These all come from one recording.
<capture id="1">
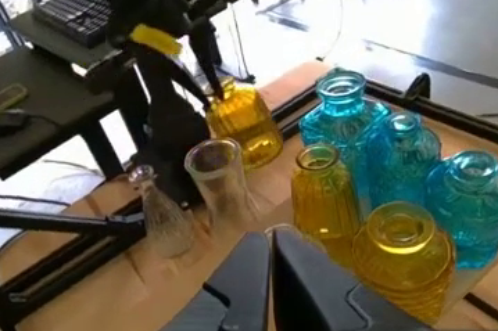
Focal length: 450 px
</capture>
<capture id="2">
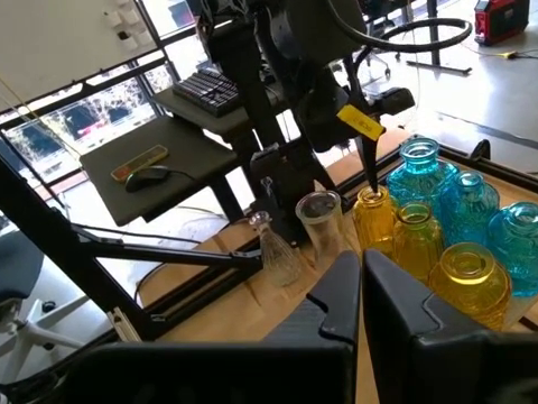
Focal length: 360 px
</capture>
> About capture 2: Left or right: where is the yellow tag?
Right.
